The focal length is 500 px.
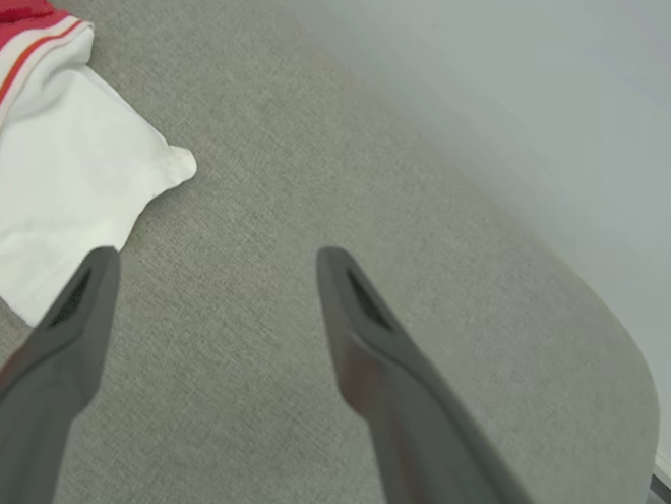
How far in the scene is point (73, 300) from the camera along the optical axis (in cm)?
8.4

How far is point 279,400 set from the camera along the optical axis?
268mm

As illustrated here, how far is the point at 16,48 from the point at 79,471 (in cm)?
20.5

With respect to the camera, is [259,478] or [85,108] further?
[259,478]

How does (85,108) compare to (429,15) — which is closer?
(85,108)

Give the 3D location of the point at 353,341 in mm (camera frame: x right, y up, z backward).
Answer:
(3, -15, -87)

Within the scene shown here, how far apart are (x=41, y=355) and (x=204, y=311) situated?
18.6cm

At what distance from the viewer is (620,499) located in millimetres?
409

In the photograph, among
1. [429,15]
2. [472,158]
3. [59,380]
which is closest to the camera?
[59,380]

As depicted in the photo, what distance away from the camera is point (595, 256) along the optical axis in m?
0.594

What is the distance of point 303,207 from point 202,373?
0.116 metres

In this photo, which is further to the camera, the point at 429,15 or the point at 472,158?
the point at 472,158

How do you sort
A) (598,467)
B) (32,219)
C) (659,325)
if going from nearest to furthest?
(32,219), (598,467), (659,325)

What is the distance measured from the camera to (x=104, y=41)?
259 millimetres

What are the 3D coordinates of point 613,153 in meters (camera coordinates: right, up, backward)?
(0.237, 0.087, -0.495)

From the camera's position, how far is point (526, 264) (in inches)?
16.24

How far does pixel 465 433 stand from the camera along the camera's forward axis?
7.4 centimetres

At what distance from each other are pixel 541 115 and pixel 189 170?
1.182 feet

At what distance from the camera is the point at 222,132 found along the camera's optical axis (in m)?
0.286

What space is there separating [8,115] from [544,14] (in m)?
0.400

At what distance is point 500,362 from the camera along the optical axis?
1.189 feet

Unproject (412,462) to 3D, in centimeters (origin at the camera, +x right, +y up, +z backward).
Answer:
(1.0, -2.8, -7.2)

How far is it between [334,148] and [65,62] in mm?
175
